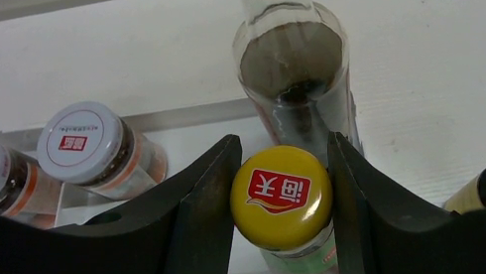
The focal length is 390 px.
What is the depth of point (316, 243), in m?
0.121
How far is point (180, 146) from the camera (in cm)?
37.8
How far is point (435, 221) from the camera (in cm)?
6.6
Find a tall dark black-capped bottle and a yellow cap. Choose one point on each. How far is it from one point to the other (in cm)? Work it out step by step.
Tall dark black-capped bottle: pixel (290, 41), depth ≈ 18.3 cm
Yellow cap: pixel (281, 198), depth ≈ 11.2 cm
Gap in the image plane ≈ 5.4 cm
Depth gap = 18.3 − 11.2 = 7.1 cm
Total distance = √(gap in the image plane² + depth gap²) = √(5.4² + 7.1²) = 8.9 cm
